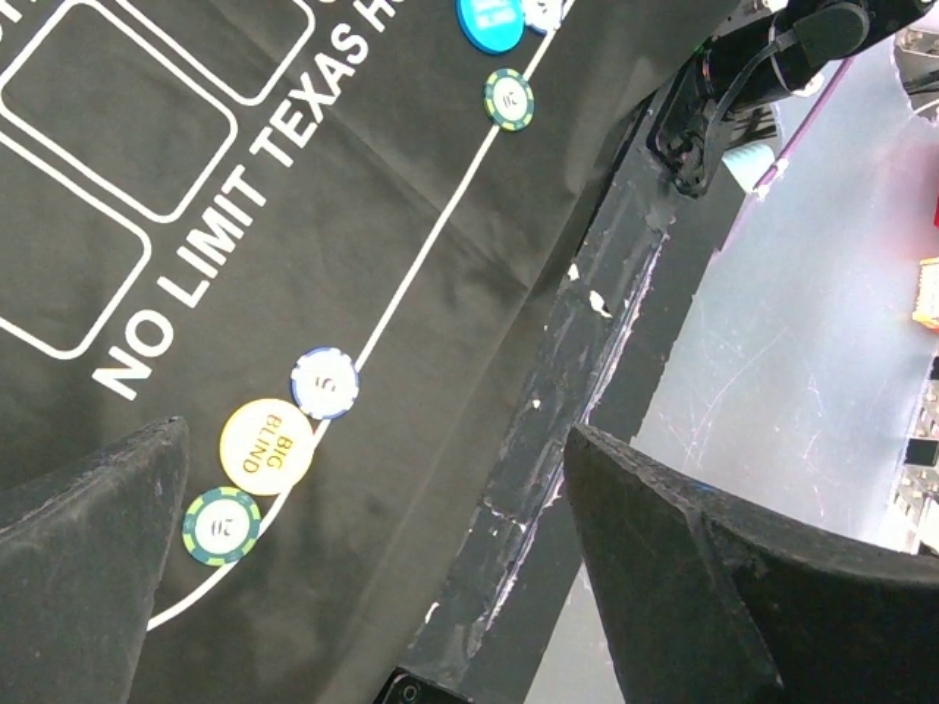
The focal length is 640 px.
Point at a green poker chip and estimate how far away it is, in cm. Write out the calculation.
Location: (223, 512)
Endpoints: (221, 487), (221, 565)
Apparent span = 565 - 487 = 78 px
Real span ≈ 4.0 cm
Distance = focal length · real span / apparent span = 640 · 4.0 / 78 = 32.8 cm
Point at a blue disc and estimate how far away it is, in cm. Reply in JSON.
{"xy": [487, 35], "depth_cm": 40.1}
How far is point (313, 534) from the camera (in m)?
0.350
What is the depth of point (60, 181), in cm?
28.9
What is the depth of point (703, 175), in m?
0.502
